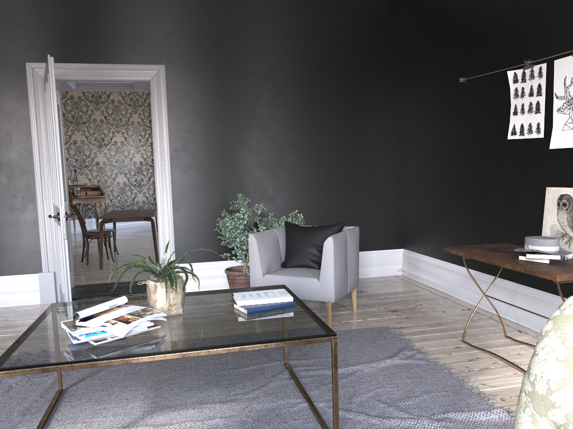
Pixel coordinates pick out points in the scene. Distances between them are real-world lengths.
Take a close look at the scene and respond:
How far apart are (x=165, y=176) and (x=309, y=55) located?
2170 mm

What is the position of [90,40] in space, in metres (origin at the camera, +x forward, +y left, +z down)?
(5.23, 2.07, -1.94)

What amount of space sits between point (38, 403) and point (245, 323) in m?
1.44

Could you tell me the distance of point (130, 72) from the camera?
5.34 metres

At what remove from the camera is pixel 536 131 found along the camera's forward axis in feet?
12.7

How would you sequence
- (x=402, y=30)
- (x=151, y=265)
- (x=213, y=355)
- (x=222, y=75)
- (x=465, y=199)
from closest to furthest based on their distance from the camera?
(x=151, y=265) → (x=213, y=355) → (x=465, y=199) → (x=222, y=75) → (x=402, y=30)

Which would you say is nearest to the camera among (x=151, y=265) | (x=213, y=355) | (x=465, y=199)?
(x=151, y=265)

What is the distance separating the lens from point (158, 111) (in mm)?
5442

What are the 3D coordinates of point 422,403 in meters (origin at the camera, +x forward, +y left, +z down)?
(2.75, -0.76, 1.00)

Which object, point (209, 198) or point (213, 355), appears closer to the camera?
point (213, 355)

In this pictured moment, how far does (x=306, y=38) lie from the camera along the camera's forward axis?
5733mm

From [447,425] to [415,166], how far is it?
12.5ft

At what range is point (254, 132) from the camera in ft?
18.7

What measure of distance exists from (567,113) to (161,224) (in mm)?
4032

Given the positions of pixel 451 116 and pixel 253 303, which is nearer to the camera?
pixel 253 303

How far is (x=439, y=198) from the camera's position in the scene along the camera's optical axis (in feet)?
17.5

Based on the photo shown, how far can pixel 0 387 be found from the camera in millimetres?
3144

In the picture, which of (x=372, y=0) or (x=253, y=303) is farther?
(x=372, y=0)

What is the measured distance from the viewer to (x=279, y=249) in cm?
454

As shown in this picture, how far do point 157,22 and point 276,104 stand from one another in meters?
1.55

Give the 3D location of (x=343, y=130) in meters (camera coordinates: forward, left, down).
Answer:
(5.93, -0.68, -1.13)

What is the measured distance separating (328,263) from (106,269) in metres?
4.47

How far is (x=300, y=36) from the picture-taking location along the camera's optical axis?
18.8ft
